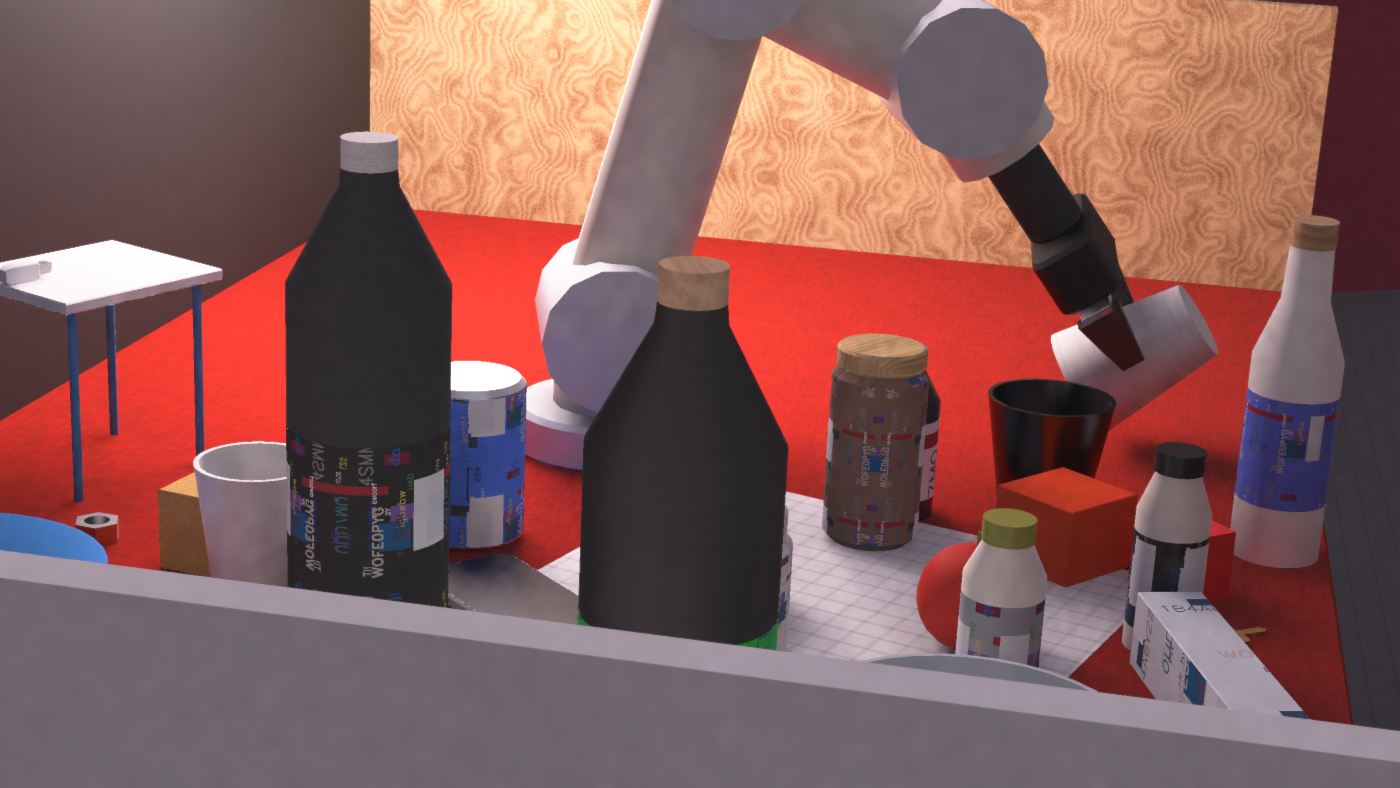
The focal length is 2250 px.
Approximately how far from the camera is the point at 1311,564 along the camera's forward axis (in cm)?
150.9

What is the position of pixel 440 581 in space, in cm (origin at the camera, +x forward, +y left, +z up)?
(122.6, 14.2, -10.2)

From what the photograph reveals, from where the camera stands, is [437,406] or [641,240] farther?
[641,240]

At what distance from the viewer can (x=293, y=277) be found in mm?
1173

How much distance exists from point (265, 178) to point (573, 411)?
61.4 centimetres

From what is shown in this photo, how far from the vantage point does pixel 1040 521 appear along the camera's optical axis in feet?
4.772

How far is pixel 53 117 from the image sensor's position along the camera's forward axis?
66.94 inches

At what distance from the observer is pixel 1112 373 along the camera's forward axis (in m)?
1.674

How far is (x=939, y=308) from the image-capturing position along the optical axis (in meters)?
2.105

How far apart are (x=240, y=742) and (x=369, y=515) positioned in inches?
20.34

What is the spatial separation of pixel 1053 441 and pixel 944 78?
263mm

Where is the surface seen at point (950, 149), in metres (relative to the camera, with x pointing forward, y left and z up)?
(1.579, -0.176, 0.172)

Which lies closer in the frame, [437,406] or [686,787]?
[686,787]

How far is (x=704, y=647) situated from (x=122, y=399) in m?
1.175

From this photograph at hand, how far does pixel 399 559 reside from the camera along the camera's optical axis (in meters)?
1.197

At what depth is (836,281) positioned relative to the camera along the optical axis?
2.184 meters

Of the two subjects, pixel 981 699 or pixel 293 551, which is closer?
pixel 981 699
